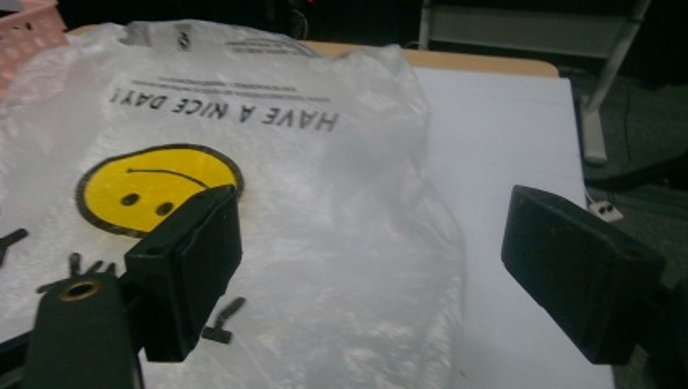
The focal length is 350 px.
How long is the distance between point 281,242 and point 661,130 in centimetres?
160.8

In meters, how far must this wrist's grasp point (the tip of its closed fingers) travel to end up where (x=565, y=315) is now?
0.057

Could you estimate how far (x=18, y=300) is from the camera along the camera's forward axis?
0.642 feet

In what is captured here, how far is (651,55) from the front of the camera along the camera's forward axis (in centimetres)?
136.0

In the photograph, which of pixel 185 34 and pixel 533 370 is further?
pixel 185 34

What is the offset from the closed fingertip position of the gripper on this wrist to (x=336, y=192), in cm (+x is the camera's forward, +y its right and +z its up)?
(12.0, -1.3, 0.8)

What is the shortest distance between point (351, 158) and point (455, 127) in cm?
10.8

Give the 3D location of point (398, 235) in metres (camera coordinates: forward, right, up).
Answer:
(0.212, 0.033, -0.025)

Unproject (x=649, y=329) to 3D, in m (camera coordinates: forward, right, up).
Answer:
(0.065, 0.057, -0.025)

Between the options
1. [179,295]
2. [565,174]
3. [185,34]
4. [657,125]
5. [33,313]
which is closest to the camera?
[179,295]

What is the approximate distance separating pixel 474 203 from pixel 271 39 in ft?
0.695

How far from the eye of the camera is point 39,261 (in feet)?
0.703

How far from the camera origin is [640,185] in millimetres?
1063

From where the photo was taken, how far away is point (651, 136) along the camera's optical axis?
1.238 m

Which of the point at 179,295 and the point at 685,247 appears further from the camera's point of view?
the point at 685,247

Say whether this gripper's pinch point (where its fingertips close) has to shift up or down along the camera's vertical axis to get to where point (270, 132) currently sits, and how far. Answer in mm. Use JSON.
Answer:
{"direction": "up", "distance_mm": 54}

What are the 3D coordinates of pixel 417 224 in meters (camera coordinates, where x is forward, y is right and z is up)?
(0.216, 0.045, -0.018)

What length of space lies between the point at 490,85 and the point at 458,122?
7.6 centimetres

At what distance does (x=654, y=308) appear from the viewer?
0.211ft

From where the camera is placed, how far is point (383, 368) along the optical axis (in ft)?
0.519

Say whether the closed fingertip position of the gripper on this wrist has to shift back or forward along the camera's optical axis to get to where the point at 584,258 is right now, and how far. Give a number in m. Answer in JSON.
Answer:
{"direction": "back", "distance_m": 0.040}

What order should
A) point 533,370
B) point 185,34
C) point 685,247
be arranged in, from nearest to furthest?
point 533,370
point 185,34
point 685,247

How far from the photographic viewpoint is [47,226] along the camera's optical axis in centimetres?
22.7

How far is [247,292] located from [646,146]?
1.512 meters

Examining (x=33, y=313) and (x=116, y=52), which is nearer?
(x=33, y=313)

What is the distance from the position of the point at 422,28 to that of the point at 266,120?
4.733ft

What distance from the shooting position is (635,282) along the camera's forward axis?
0.066 meters
